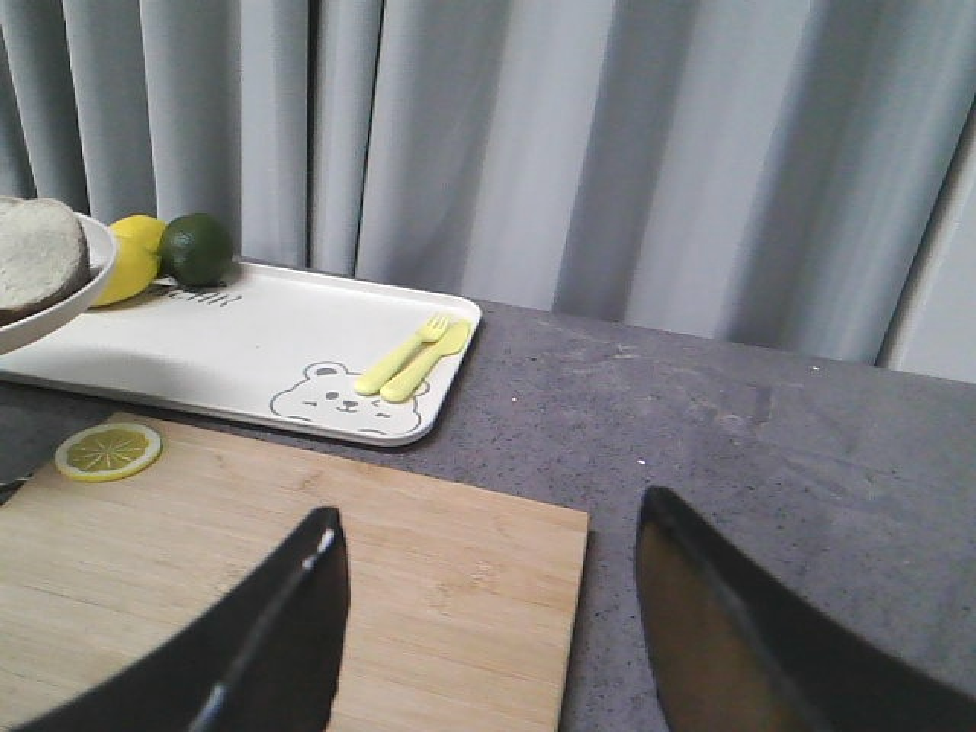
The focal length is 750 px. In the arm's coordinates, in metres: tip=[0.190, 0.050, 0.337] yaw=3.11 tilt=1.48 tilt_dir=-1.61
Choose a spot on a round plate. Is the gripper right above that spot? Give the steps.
Round plate: pixel (35, 327)
Where the gripper would land: below the image
Gap right in the image: about -0.236 m
Gap up in the image: about 0.269 m
Image right, in the arm's axes = (cos(yaw), sin(yaw)) = (cos(3.11), sin(3.11)) = (-1.000, 0.032)
Image up, in the arm's axes = (-sin(yaw), cos(yaw)) = (-0.032, -1.000)
Move = gap right * image right + gap up * image up = -0.236 * (-1.000, 0.032) + 0.269 * (-0.032, -1.000) = (0.227, -0.277) m
Target = tip + move = (0.190, 0.050) + (0.227, -0.277) = (0.417, -0.227) m
Length of the move = sqrt(0.227^2 + (-0.277)^2) = 0.358 m
Lined up (within 0.02 m)? 0.358 >= 0.02, so no
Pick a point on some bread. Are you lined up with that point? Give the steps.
Bread: pixel (41, 237)
Where the gripper would land: below the image
Gap right in the image: about -0.254 m
Gap up in the image: about 0.322 m
Image right, in the arm's axes = (cos(yaw), sin(yaw)) = (cos(3.11), sin(3.11)) = (-1.000, 0.032)
Image up, in the arm's axes = (-sin(yaw), cos(yaw)) = (-0.032, -1.000)
Move = gap right * image right + gap up * image up = -0.254 * (-1.000, 0.032) + 0.322 * (-0.032, -1.000) = (0.244, -0.330) m
Target = tip + move = (0.190, 0.050) + (0.244, -0.330) = (0.434, -0.280) m
Length of the move = sqrt(0.244^2 + (-0.330)^2) = 0.410 m
Lined up (within 0.02 m)? 0.410 >= 0.02, so no
